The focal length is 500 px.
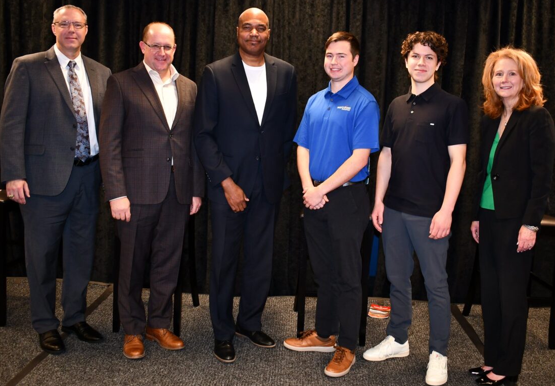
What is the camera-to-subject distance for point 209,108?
269 cm

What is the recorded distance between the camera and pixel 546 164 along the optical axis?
7.75 ft

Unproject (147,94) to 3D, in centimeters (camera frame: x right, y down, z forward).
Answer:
(-70, -53, 272)

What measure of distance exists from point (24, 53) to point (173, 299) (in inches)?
90.0

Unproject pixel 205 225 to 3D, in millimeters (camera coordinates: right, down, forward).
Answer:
(-568, 259, 3996)

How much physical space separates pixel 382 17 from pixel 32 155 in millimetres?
2562

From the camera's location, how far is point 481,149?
8.70 ft

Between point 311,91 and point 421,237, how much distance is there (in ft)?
5.41

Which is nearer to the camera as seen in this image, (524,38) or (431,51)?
(431,51)

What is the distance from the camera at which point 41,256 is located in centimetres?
283

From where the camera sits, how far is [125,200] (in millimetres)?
2683

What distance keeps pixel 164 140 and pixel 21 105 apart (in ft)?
2.63

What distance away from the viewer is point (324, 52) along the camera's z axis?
3.75 m

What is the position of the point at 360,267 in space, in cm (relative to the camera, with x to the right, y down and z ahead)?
(45, 40, 271)

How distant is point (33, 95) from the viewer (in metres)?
2.78

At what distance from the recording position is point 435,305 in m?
2.59

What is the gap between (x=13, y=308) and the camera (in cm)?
341

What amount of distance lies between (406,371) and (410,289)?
0.44 meters

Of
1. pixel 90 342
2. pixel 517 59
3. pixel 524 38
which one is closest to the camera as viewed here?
pixel 517 59

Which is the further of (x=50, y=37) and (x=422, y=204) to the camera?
(x=50, y=37)

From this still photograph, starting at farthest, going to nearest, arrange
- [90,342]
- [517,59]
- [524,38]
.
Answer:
[524,38]
[90,342]
[517,59]

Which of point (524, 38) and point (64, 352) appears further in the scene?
point (524, 38)

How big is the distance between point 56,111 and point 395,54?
2.39 meters
